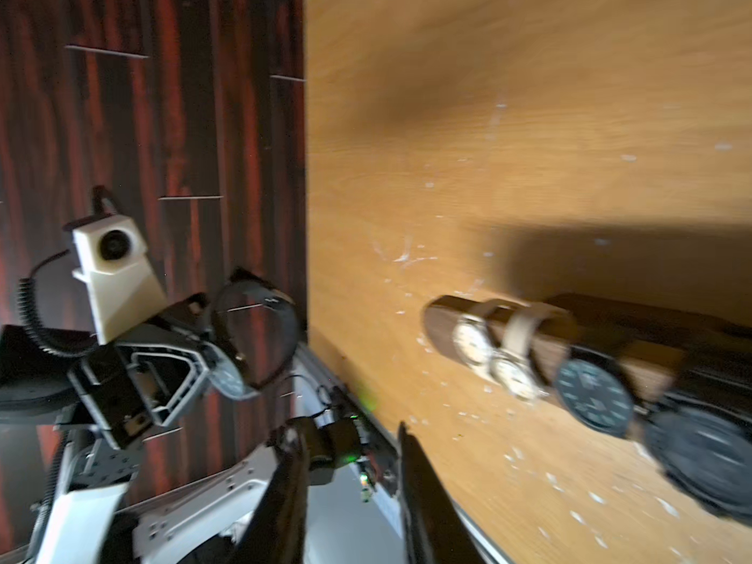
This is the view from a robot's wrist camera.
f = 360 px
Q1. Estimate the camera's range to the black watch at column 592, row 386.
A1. About 19.1 centimeters.

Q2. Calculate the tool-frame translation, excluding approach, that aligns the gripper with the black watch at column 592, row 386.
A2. 13.1 centimeters right, then 5.7 centimeters down.

